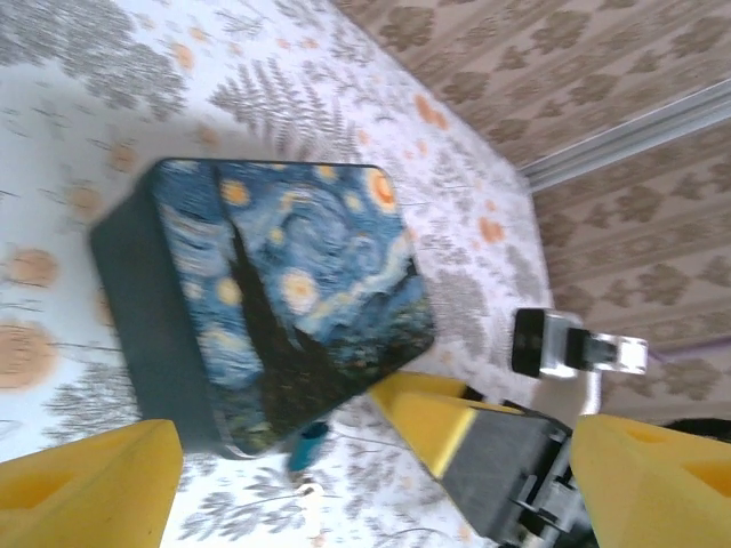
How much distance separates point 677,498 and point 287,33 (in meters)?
0.423

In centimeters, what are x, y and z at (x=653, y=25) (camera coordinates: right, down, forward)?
(36.3, -31.8, 56.2)

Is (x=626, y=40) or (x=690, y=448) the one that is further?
(x=626, y=40)

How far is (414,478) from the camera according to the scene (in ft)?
1.180

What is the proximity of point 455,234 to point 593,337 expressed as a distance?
0.303 meters

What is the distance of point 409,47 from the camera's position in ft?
1.869

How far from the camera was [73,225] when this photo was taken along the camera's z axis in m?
0.217

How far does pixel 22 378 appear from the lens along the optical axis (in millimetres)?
186

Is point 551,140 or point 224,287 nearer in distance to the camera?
point 224,287

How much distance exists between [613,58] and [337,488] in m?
0.651

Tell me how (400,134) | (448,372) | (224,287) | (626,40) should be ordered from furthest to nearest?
(626,40), (400,134), (448,372), (224,287)

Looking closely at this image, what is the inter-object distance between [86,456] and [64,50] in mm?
249

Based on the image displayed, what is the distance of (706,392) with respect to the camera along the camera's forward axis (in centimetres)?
62.3

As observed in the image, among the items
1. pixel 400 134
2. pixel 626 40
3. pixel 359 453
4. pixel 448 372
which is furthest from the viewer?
pixel 626 40

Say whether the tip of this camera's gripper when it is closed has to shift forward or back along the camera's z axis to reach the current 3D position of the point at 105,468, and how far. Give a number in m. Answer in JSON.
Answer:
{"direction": "back", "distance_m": 0.023}

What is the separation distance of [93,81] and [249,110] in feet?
0.355

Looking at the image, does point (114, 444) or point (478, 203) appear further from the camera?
point (478, 203)

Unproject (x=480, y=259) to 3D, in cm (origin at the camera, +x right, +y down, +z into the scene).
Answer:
(14.3, -1.9, 57.3)

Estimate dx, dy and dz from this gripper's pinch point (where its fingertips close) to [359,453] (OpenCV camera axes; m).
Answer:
(-0.009, 0.096, 0.229)

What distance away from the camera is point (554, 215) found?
828 mm

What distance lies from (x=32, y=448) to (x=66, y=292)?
68 millimetres

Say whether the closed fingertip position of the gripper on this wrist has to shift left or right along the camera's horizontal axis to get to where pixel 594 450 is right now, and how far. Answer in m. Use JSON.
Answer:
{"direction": "right", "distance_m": 0.042}

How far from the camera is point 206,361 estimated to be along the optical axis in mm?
172

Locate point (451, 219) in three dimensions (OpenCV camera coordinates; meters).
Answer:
(0.100, -0.067, 0.539)

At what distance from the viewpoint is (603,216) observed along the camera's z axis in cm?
77.0

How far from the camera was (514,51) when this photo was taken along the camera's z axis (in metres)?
0.588

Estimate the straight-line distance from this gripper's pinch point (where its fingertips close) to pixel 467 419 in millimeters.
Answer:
117
